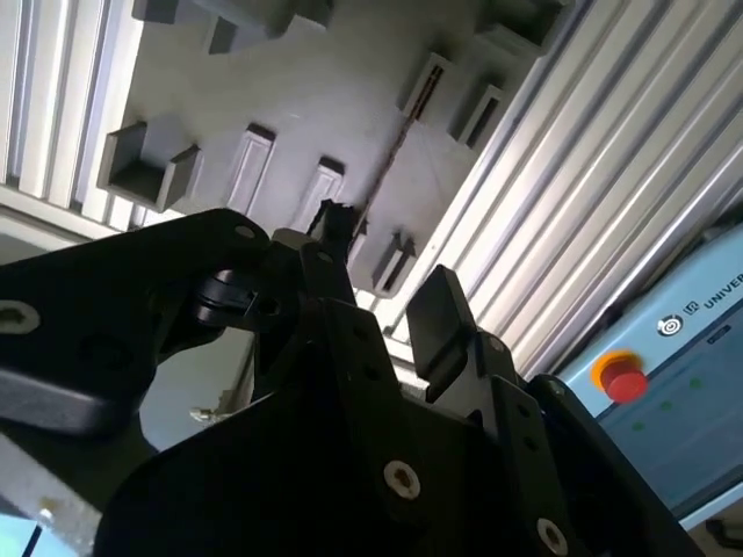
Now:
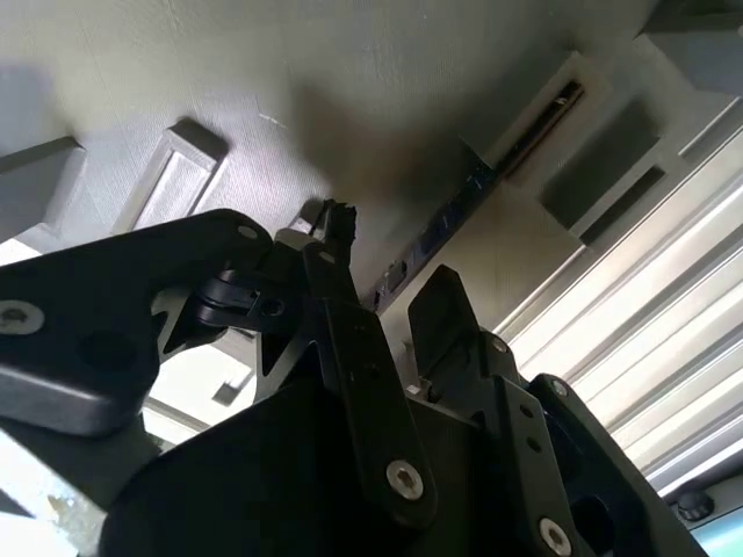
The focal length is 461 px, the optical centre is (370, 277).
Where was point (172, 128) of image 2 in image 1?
[247, 129]
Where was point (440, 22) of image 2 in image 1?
[371, 49]
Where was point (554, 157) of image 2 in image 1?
[448, 105]
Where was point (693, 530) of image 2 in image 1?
[607, 332]
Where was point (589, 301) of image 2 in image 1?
[499, 188]
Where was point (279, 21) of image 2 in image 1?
[292, 65]
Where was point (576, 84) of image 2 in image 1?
[438, 66]
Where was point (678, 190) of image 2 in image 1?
[530, 111]
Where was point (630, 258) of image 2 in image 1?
[516, 157]
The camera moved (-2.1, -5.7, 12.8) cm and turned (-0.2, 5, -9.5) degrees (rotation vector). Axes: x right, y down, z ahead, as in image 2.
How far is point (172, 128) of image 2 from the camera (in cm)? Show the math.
In image 1: (247, 129)
Lens distortion: small
Corrected for the turn = (247, 129) rotated by (0.2, -5, 9.5) degrees = (230, 101)
Shift in x = 230 − 172 = 58 px
Pixels from centre = 230 − 370 = -140 px
Depth = (focal length × move right − pixels from centre × move ahead) ÷ shift = (461 × (-2.1) − (-140) × 12.8) ÷ 58 = (-968.1 − (-1792)) ÷ 58 = 823.9 ÷ 58 = 14.2 cm
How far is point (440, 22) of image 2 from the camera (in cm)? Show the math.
In image 1: (371, 49)
Lens distortion: small
Corrected for the turn = (371, 49) rotated by (0.2, -5, 9.5) degrees = (369, 47)
Shift in x = 369 − 440 = -71 px
Pixels from centre = 369 − 370 = -1 px
Depth = (focal length × move right − pixels from centre × move ahead) ÷ shift = (461 × (-2.1) − (-1) × 12.8) ÷ (-71) = (-968.1 − (-12.8)) ÷ (-71) = -955.3 ÷ (-71) = 13.5 cm
